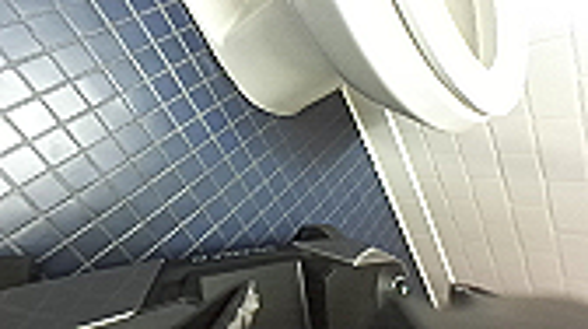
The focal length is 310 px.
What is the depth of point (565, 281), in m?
0.818
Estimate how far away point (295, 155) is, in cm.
80.3
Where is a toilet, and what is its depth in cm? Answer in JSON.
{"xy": [428, 54], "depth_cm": 34.4}
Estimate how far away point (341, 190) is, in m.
0.907
